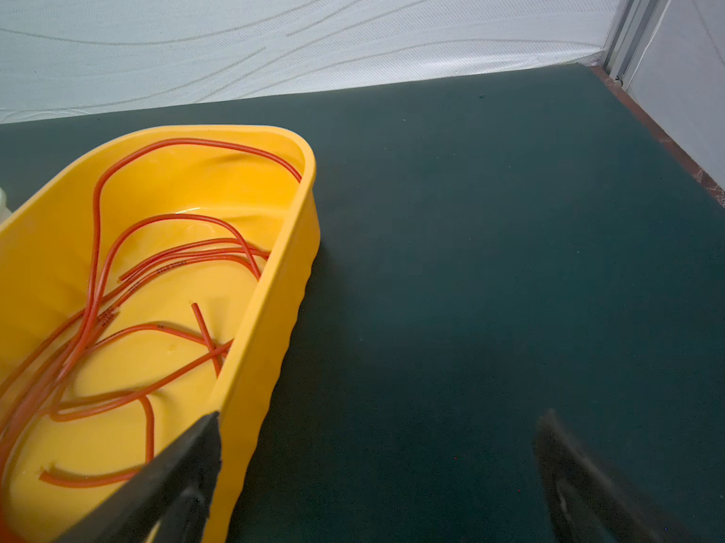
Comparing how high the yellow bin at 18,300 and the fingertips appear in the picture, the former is higher.
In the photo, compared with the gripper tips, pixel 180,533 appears lower.
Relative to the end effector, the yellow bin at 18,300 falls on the left.
